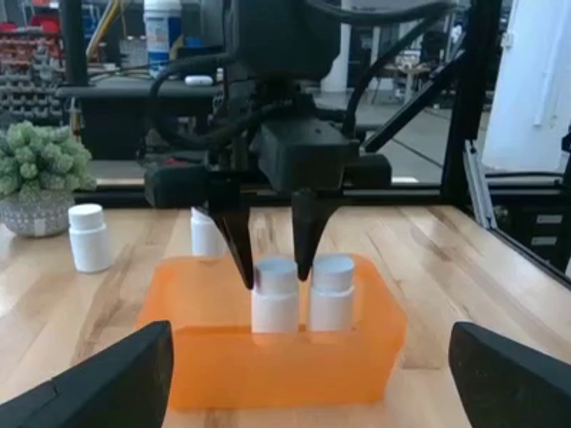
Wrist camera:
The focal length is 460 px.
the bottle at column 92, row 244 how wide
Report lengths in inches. That'd be about 1.7 inches.
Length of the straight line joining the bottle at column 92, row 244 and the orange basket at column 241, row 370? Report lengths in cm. My estimate is 30.4 centimeters.
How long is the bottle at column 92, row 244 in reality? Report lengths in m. It measures roughly 0.082 meters.
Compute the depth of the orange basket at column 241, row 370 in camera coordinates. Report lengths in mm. The depth is 329 millimeters.
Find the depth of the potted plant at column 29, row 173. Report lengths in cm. The potted plant at column 29, row 173 sits about 59.0 centimeters away.
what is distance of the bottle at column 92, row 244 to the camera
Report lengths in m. It's about 0.544 meters away.
